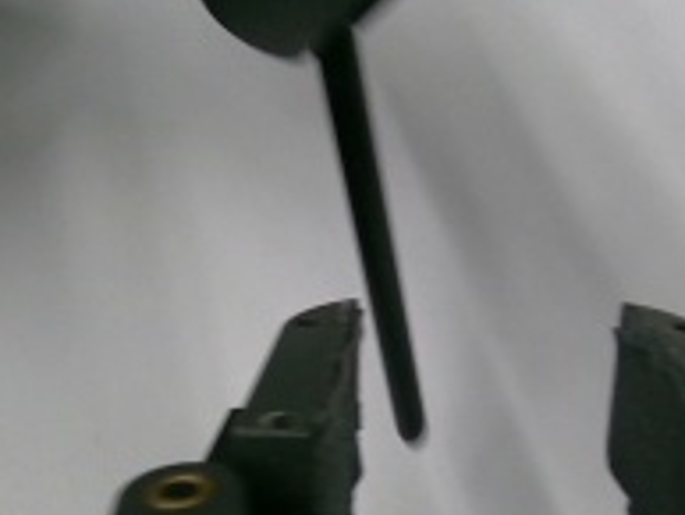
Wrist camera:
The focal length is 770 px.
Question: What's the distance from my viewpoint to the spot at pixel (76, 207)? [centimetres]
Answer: Maybe 21.7 cm.

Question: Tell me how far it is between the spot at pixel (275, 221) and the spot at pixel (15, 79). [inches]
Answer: Straight line: 4.0 in.

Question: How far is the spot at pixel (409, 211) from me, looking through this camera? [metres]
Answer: Somewhere near 0.203 m.

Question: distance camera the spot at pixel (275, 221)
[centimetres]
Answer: Roughly 20.6 cm.

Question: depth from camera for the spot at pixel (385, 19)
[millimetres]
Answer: Estimated at 249 mm.

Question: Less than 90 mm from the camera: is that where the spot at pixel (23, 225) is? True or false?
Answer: false

